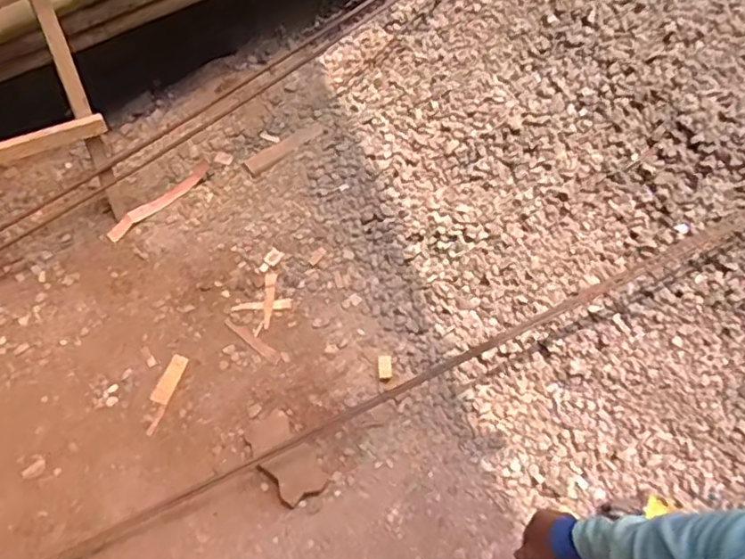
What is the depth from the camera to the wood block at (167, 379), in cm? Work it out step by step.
Opposite edges: (183, 356), (156, 403)
Actual span across the line of sight ≈ 13.4 cm
Apparent span = √((183 - 156)² + (403 - 356)²) = 54 px
Focal length ≈ 630 px
Distance from the camera = focal length × actual span / apparent span = 630 × 13.4 / 54 = 156.3 cm
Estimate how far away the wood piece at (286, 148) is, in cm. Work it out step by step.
Opposite edges: (247, 171), (321, 124)
Actual span across the line of sight ≈ 25.7 cm
Apparent span = √((321 - 247)² + (171 - 124)²) = 88 px
Distance from the camera = focal length × actual span / apparent span = 630 × 25.7 / 88 = 184.0 cm
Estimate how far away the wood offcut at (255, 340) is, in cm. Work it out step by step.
Opposite edges: (225, 319), (278, 360)
Actual span across the line of sight ≈ 17.0 cm
Apparent span = √((278 - 225)² + (360 - 319)²) = 67 px
Distance from the camera = focal length × actual span / apparent span = 630 × 17.0 / 67 = 159.9 cm
